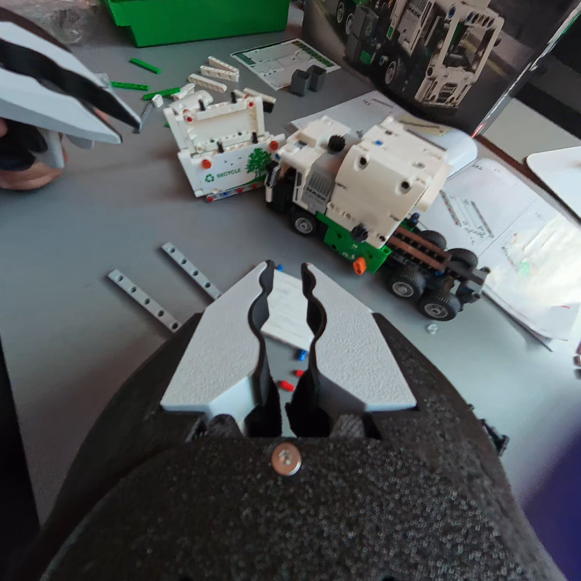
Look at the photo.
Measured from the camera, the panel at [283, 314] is 0.203 metres away.
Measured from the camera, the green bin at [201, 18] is 0.379 metres away.
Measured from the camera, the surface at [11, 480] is 0.145 metres away.
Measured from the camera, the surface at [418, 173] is 0.158 metres away.
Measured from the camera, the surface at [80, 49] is 0.353 metres away.
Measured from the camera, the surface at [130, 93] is 0.321 metres away.
